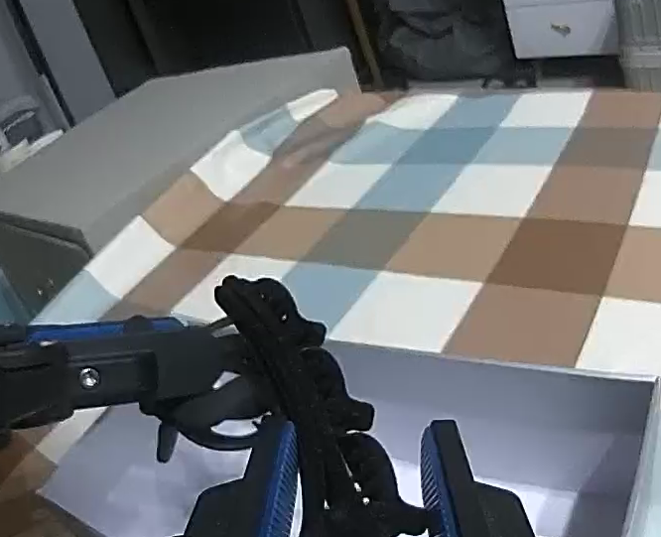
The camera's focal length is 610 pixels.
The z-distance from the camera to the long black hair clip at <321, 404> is 5.1 inches.
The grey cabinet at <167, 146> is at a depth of 21.6 inches.
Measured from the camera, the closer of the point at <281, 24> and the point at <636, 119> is the point at <636, 119>.
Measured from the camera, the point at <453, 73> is 71.6 inches away.
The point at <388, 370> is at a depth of 7.9 inches.
